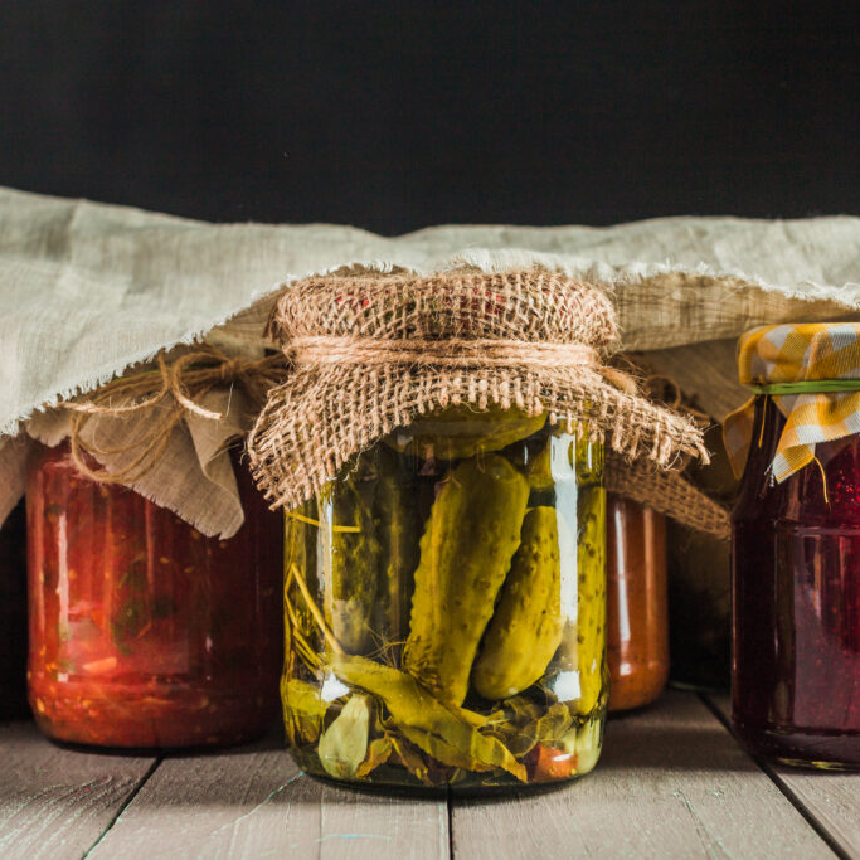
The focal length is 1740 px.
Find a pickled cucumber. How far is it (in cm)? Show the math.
Position in the image: (463, 571)
Edges: (432, 691), (494, 453)
Apparent size = √((494 - 432)² + (691 - 453)²) = 246 px
True size ≈ 7.9 cm
Depth = focal length · true size / apparent size = 1740 · 7.9 / 246 = 55.9 cm
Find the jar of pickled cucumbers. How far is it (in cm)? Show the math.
Position in the image: (448, 521)
Edges: (441, 792), (456, 270)
Apparent size = √((456 - 441)² + (792 - 270)²) = 522 px
True size ≈ 17.0 cm
Depth = focal length · true size / apparent size = 1740 · 17.0 / 522 = 56.7 cm
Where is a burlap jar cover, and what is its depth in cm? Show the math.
Position in the image: (442, 367)
Edges: (268, 397), (694, 421)
Apparent size = √((694 - 268)² + (421 - 397)²) = 427 px
True size ≈ 13.9 cm
Depth = focal length · true size / apparent size = 1740 · 13.9 / 427 = 56.6 cm
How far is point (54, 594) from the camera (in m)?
0.639
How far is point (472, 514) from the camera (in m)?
0.558
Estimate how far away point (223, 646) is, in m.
0.636
